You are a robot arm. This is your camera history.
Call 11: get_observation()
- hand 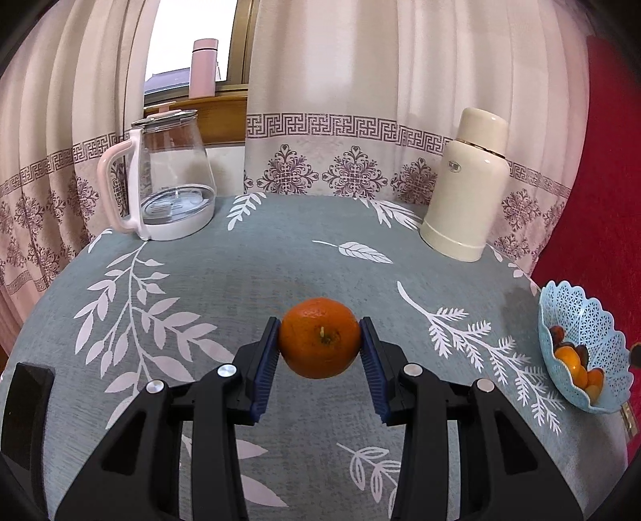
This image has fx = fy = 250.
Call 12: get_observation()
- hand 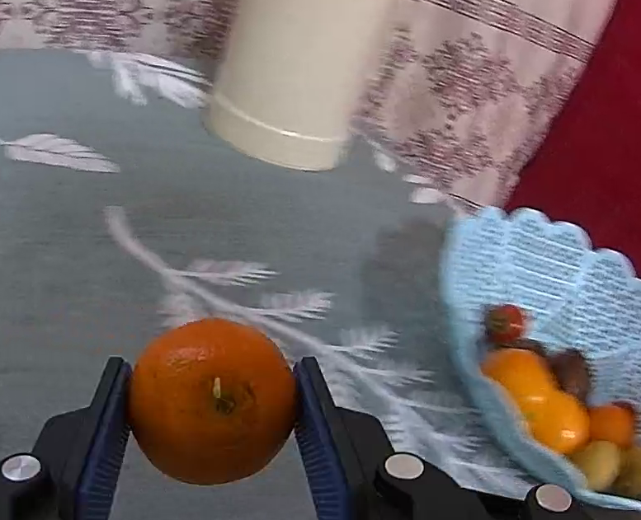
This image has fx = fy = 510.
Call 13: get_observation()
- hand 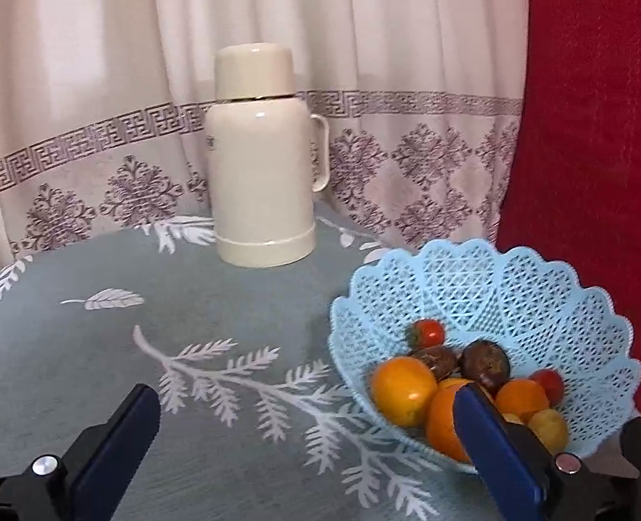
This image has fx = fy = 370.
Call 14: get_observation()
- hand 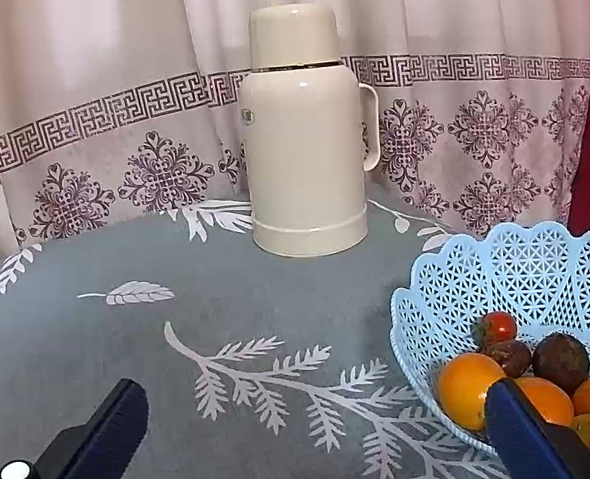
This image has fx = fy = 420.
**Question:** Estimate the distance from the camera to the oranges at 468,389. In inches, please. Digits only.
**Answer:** 6.9

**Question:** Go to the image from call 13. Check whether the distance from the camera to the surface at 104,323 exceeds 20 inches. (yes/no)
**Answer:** No.

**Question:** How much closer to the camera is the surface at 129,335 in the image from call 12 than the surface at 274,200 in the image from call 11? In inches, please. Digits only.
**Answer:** 9.7

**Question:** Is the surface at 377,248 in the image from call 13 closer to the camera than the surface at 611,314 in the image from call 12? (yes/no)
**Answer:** No.

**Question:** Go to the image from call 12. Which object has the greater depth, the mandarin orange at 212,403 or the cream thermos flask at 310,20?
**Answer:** cream thermos flask

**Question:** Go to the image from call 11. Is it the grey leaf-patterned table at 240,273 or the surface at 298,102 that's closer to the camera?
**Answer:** grey leaf-patterned table at 240,273

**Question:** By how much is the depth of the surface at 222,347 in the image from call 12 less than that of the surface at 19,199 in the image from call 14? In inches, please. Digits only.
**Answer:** 15.7

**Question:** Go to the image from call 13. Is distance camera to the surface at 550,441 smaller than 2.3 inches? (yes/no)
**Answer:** No.

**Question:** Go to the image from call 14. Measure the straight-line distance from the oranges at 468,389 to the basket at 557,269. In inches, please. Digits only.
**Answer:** 6.5

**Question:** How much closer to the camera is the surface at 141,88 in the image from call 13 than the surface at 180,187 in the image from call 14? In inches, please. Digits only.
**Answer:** 5.2

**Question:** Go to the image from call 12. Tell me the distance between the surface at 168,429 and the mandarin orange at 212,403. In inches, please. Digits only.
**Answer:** 0.4

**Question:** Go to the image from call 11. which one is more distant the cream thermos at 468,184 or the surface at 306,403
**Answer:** cream thermos at 468,184

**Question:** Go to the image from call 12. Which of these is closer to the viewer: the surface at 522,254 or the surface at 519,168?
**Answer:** surface at 522,254

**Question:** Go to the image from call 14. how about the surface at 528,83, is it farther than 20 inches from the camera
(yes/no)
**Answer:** Yes.

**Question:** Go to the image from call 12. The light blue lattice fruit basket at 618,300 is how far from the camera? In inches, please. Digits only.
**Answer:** 12.9

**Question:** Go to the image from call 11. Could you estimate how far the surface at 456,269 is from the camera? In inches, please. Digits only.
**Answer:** 13.0

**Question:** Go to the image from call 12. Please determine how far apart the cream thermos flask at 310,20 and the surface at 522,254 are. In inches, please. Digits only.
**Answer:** 8.7

